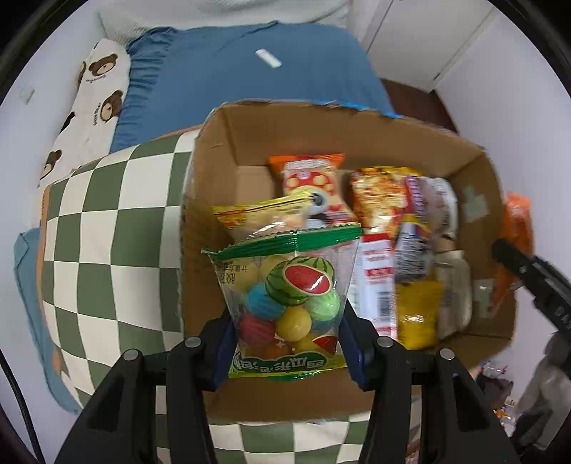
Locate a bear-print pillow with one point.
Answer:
(92, 92)

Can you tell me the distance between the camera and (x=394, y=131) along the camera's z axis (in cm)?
18.8

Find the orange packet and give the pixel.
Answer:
[517,228]

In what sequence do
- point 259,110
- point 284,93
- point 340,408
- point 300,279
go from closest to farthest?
point 300,279 → point 340,408 → point 259,110 → point 284,93

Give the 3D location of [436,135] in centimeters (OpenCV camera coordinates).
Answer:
(16.5, -11.8, 18.2)

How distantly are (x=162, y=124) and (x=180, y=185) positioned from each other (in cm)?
61.3

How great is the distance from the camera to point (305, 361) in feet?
0.29

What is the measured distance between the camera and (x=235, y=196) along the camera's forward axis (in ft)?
0.80

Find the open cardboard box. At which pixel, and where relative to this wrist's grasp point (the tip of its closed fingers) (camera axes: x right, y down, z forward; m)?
[221, 160], offset (-0.065, -0.114, 0.067)

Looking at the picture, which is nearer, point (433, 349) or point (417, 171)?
point (433, 349)

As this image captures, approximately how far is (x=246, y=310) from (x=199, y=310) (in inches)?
3.03

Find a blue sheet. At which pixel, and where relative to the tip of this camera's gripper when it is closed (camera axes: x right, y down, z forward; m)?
(228, 78), offset (-0.239, -0.686, 0.543)

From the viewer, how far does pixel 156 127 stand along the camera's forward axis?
0.61m

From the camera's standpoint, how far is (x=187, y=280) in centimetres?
13.5

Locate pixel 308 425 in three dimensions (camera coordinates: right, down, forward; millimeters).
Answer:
(28, 254, 224)

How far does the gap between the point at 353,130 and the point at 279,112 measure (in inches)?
2.98

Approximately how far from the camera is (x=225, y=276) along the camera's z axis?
3.55 inches

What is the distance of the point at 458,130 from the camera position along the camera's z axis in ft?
4.29

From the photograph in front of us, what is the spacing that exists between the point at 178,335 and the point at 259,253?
0.654ft

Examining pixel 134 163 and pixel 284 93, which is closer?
pixel 134 163

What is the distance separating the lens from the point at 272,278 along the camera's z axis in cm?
8.5
